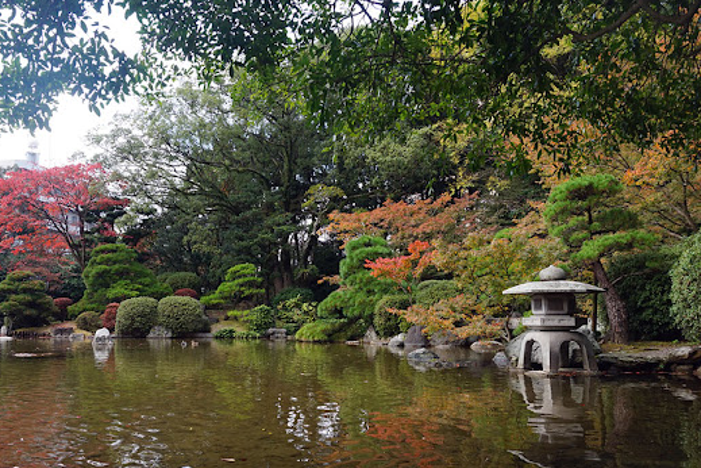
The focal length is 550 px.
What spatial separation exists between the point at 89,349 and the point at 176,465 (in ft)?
37.0

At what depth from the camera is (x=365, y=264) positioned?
15.6 meters

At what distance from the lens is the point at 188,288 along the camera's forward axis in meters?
21.3

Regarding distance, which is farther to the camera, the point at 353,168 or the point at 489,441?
the point at 353,168

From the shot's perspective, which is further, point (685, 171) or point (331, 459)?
point (685, 171)

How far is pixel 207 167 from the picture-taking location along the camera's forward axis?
22198 mm

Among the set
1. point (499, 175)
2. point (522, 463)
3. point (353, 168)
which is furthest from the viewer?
point (353, 168)

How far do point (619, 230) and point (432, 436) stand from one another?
682 centimetres

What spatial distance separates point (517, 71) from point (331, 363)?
684 centimetres

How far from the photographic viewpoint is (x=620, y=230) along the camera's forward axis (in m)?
9.70

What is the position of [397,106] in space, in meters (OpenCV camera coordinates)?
(0.44, -1.20, 5.21)

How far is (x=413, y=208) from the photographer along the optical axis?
16869 mm

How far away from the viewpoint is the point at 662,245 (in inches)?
408

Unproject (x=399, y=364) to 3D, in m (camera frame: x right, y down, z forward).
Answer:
(0.85, 2.31, 9.73)

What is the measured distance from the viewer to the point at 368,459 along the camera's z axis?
356 centimetres

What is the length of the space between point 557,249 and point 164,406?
692 cm

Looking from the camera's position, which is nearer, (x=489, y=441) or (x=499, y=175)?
(x=489, y=441)

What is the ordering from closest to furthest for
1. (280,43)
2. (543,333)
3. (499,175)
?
(280,43), (543,333), (499,175)

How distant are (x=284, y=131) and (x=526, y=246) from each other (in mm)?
12917

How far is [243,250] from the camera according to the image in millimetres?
21570

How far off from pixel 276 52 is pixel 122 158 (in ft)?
57.5

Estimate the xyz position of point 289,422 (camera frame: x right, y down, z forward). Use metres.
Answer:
(-0.53, 1.62, 4.69)

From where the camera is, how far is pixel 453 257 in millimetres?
10415
